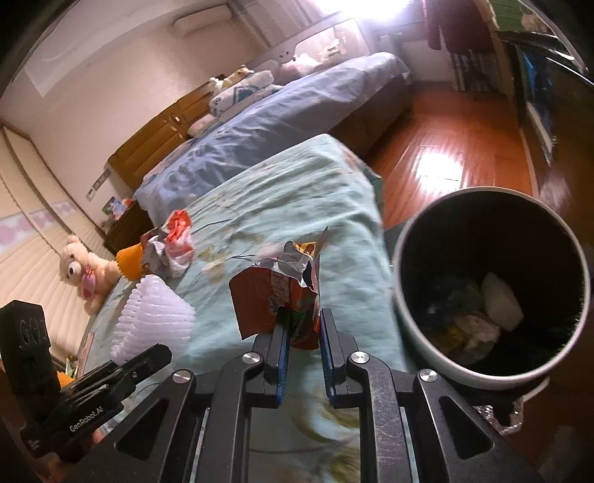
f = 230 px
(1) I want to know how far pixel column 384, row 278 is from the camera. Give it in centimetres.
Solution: 15.9
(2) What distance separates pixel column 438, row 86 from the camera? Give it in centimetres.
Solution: 155.2
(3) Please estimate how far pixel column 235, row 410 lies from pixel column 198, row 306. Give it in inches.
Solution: 7.6
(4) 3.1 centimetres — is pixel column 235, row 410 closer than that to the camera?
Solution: No
